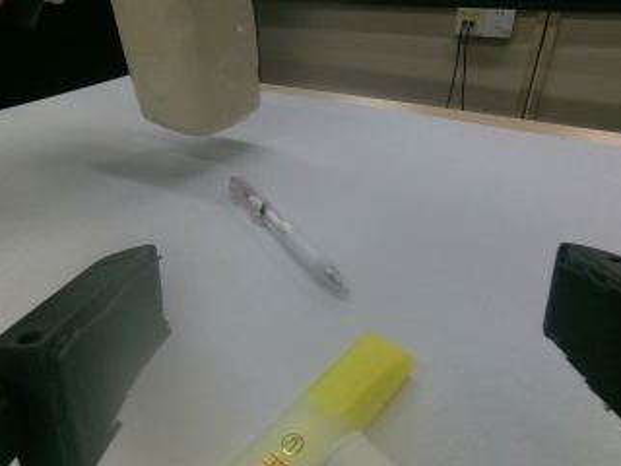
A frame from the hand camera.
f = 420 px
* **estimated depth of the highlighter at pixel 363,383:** 6.0 inches
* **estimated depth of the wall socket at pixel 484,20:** 51.2 inches
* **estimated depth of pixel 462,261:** 9.1 inches
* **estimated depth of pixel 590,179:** 12.1 inches
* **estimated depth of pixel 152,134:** 16.5 inches
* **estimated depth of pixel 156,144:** 15.6 inches
